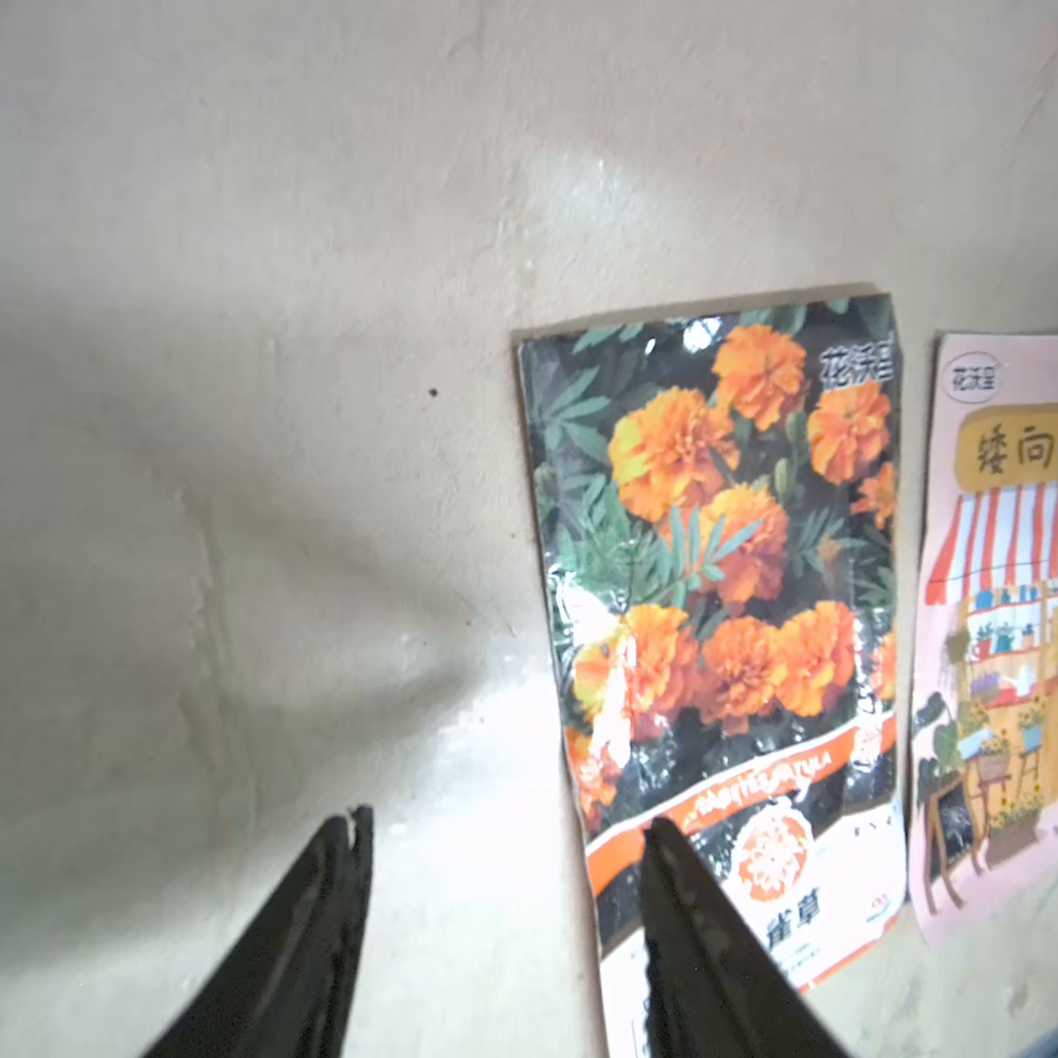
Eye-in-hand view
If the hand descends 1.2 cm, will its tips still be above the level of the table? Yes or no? Yes
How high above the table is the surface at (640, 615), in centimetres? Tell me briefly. It's 0.0 cm up.
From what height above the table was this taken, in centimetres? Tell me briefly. It's 10.6 cm up.
